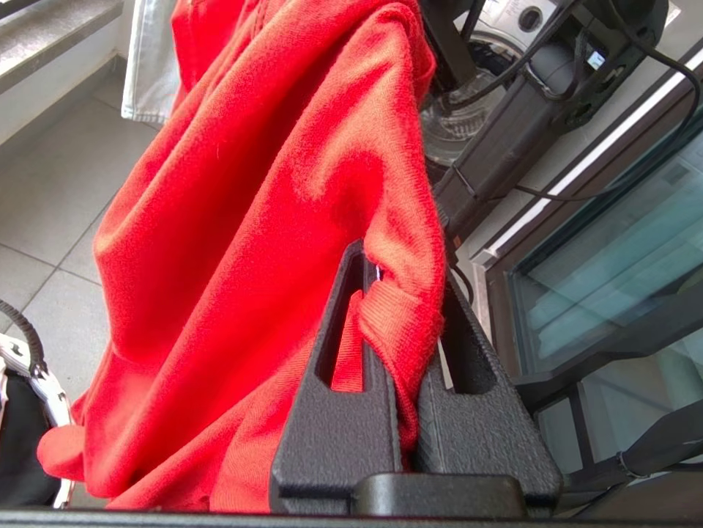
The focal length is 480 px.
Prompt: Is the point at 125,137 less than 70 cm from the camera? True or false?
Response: False

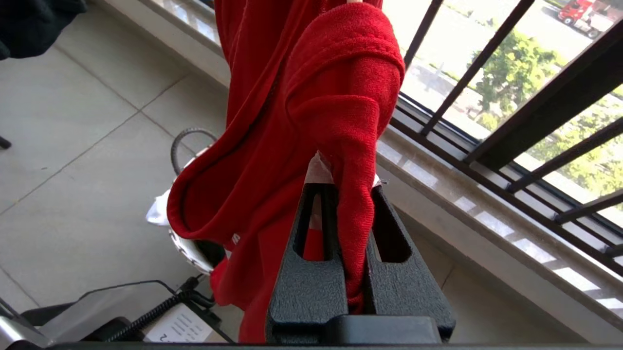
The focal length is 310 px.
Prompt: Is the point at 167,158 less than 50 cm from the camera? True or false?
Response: False

